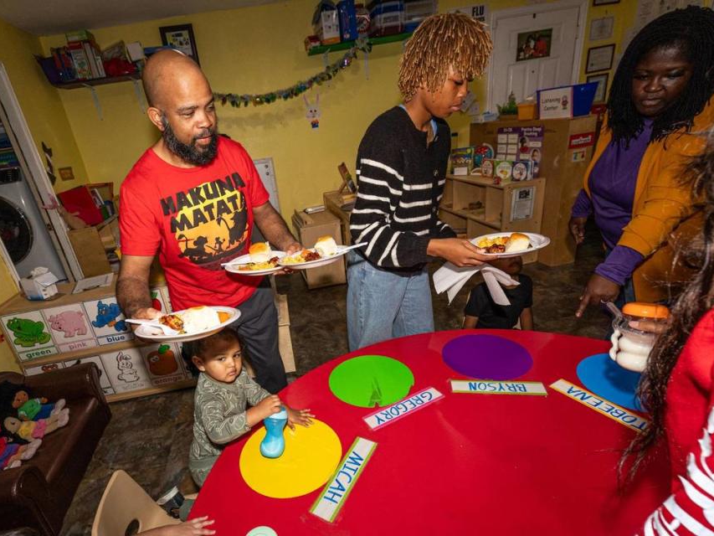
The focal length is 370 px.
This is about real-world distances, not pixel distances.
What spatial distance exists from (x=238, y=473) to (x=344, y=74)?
4.56 m

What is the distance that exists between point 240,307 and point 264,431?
83 centimetres

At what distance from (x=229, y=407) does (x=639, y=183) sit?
188cm

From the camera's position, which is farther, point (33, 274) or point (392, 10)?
point (392, 10)

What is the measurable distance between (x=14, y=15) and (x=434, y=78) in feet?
13.2

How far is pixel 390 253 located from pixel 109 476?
2189 mm

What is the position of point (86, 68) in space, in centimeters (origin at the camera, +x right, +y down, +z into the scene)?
(-272, -201, 366)

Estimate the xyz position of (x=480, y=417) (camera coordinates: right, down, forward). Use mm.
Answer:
(375, 454, 1145)

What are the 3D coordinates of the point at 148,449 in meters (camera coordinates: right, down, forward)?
(-1.33, 1.16, 2.34)

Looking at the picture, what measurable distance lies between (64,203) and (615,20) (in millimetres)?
6710

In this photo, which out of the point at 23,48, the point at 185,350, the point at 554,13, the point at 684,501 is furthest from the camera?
the point at 554,13

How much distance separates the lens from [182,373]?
277 cm

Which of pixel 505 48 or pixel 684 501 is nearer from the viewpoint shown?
pixel 684 501

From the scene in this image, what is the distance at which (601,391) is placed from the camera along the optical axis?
1216 mm

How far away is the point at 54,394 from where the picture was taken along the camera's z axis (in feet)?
7.68

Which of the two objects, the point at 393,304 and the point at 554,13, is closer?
the point at 393,304

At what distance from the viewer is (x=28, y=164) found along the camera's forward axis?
10.8 feet

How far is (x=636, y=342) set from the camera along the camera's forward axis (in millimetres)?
942

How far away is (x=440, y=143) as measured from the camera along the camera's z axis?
1683 mm

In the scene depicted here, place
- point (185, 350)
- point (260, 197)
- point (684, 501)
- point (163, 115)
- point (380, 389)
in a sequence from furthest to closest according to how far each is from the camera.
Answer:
1. point (185, 350)
2. point (260, 197)
3. point (163, 115)
4. point (380, 389)
5. point (684, 501)

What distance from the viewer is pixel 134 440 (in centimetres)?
242

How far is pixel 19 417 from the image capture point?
6.98ft

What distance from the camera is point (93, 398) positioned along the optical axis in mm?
2394
